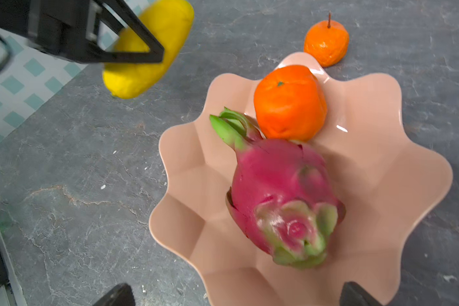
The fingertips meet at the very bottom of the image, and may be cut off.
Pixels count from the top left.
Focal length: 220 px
**how far till the fingertips are even with the magenta dragon fruit at (x=284, y=207)
No need to be exact.**
6 centimeters more.

**how far till the fingertips are even with the fruit bowl at (x=391, y=177)
No need to be exact.**
10 centimeters more.

**how far till the fingertips are even with the yellow fruit at (x=167, y=18)
No need to be exact.**
21 centimeters more.

**Report the horizontal and vertical correction that brings the gripper in line with the magenta dragon fruit at (x=284, y=207). No need to be exact.**
That's 3 centimeters right and 0 centimeters up.

**What's the planar correction from the current tool axis to the yellow fruit at (x=167, y=18)? No need to be exact.**
7 centimeters left and 12 centimeters up.

**Is the gripper to the left of the fruit bowl at (x=391, y=177) in the image? (Y/N)**
Y

